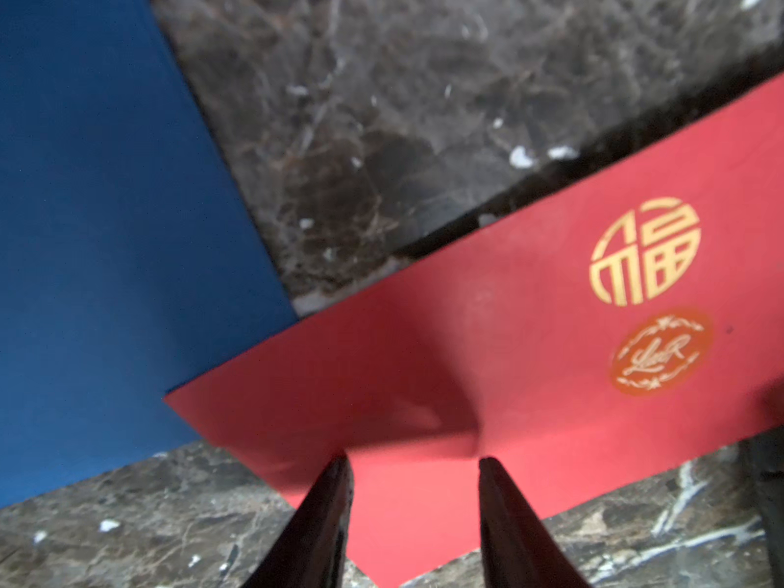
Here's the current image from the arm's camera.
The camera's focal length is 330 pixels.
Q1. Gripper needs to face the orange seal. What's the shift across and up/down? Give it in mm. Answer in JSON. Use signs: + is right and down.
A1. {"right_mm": 70, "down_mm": -31}

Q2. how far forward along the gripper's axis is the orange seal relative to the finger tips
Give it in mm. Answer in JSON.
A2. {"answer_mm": 11}

